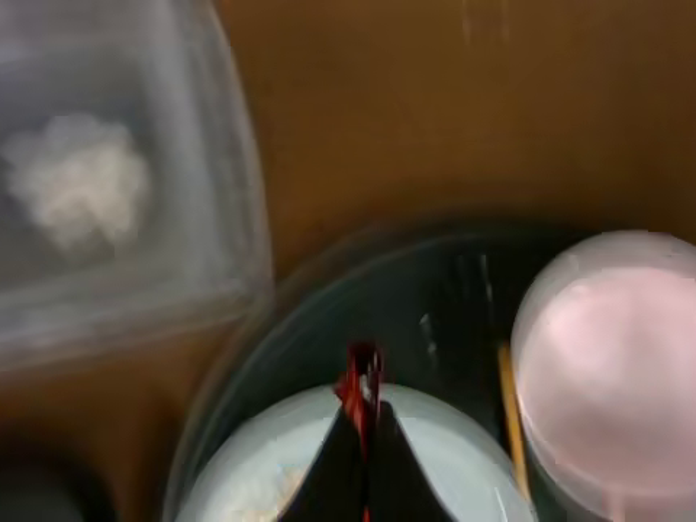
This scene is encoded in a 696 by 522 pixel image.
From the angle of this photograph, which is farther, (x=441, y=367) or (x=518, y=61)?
(x=518, y=61)

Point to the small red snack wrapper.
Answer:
[363, 380]

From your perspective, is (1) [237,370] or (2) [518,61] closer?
(1) [237,370]

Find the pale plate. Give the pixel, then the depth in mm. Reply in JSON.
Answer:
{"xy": [457, 463], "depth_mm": 248}

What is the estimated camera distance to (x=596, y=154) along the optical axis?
285mm

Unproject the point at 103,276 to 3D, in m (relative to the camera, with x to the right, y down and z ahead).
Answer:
(-0.134, 0.008, 0.265)

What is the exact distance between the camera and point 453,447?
0.807 feet

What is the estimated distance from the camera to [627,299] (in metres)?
0.222

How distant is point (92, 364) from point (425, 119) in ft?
0.774

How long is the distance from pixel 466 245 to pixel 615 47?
16.9 cm

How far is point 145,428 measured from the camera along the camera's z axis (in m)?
0.258

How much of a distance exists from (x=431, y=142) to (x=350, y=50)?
0.252 ft

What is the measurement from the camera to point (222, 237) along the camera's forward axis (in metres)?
0.269

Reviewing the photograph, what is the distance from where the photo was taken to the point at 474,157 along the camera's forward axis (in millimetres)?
283

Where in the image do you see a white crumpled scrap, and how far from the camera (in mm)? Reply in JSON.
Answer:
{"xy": [81, 180], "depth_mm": 273}

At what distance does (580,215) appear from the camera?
10.99 inches

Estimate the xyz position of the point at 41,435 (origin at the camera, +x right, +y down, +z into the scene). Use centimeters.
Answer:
(-16.3, 9.3, 25.6)

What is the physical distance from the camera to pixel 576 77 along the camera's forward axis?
0.292m

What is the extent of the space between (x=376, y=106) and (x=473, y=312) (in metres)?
0.136

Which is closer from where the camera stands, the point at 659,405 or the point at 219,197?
the point at 659,405
